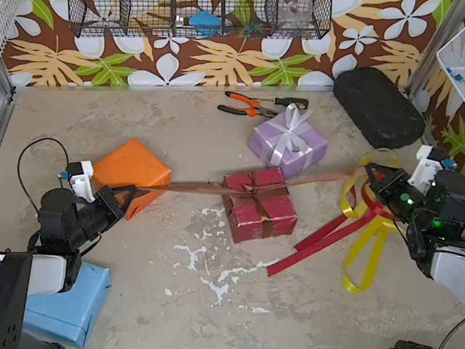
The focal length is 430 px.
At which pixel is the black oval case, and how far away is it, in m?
(389, 118), 1.089 m
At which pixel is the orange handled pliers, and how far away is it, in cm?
(256, 110), 116.0 cm
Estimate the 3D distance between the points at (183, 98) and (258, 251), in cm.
48.9
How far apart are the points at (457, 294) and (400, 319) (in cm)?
31.0
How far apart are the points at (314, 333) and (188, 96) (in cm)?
68.0
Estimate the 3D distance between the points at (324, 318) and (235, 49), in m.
0.69
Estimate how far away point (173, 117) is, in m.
1.17
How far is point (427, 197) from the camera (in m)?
0.71
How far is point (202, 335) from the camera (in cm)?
82.1
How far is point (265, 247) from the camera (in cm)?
93.4
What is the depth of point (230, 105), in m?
1.19
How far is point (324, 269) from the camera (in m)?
0.91
